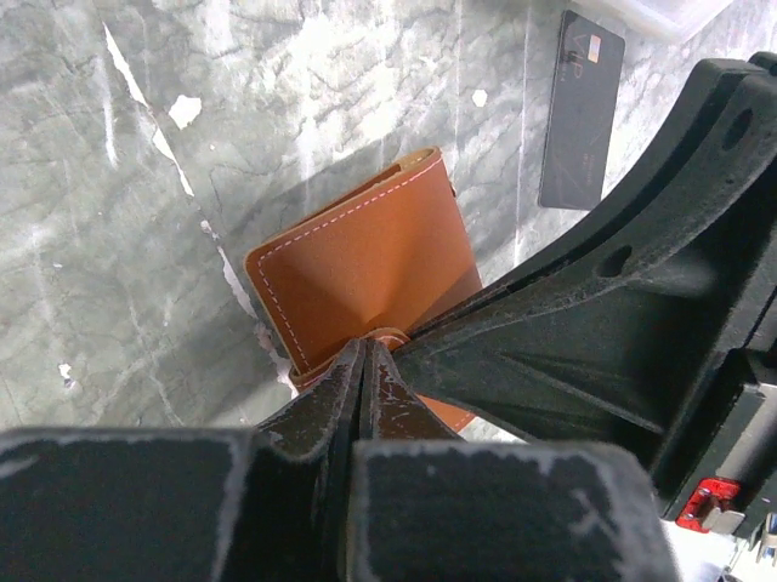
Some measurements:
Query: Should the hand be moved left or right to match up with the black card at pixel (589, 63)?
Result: right
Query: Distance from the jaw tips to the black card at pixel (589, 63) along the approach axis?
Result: about 14.6cm
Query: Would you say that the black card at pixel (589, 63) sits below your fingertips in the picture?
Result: no
